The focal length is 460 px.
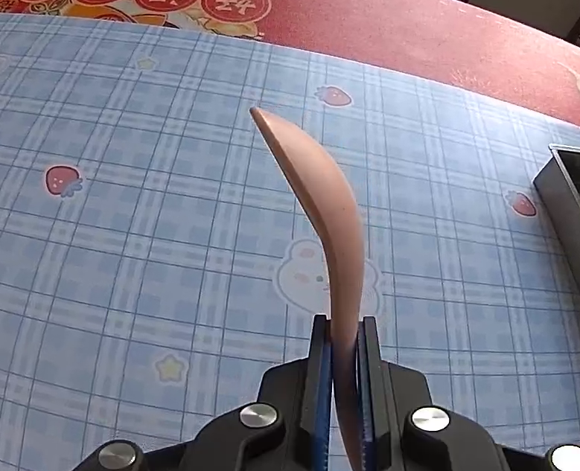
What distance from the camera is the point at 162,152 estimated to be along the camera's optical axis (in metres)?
0.303

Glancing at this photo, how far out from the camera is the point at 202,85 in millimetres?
344

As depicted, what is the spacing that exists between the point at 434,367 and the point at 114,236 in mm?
207

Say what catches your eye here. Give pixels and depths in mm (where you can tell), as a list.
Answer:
- steel tray (577, 174)
- blue checked mat (48, 252): 250 mm
- pink spoon (327, 200): 108 mm

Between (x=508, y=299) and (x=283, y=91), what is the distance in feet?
0.770

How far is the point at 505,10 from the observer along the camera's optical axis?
3.840 feet

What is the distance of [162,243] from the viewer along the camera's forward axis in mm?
269

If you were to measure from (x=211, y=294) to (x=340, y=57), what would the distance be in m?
0.256

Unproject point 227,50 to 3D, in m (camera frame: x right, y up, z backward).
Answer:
(-0.057, 0.158, -0.371)

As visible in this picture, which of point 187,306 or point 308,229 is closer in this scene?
point 187,306

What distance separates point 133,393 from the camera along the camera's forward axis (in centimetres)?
22.1

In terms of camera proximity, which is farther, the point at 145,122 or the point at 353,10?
the point at 353,10

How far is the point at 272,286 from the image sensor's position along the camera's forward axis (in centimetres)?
26.8

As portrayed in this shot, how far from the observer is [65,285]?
0.796 ft

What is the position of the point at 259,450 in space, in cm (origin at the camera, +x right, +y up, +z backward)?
(-0.6, -3.8, -7.6)

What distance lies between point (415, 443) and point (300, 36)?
39.9 centimetres

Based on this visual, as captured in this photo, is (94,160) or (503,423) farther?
(94,160)

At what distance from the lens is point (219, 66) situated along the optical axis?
35.9 centimetres
